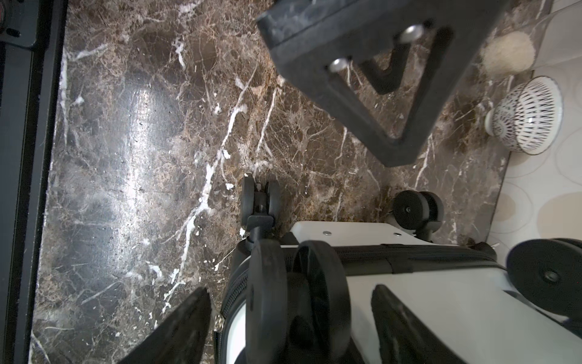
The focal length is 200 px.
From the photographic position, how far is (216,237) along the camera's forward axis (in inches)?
10.93

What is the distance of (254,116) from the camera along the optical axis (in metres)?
0.270

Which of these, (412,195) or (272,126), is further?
(412,195)

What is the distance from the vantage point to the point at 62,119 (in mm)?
222

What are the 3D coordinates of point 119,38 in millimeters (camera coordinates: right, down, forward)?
(-189, -147, 225)

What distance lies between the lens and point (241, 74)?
0.260 meters

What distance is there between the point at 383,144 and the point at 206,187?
22.9cm

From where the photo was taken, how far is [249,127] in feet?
0.888

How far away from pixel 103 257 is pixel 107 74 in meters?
0.199

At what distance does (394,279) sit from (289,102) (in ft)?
0.742

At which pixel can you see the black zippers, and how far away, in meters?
(361, 255), 0.185 meters

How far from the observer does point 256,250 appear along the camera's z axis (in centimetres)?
10.2

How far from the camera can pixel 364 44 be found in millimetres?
62

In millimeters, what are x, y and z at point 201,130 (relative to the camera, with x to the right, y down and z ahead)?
(-111, -59, 257)

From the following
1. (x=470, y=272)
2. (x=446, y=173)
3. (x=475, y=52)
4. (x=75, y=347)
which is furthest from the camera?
(x=446, y=173)

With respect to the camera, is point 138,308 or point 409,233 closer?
point 138,308

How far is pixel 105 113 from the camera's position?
0.230 meters

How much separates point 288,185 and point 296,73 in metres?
0.228
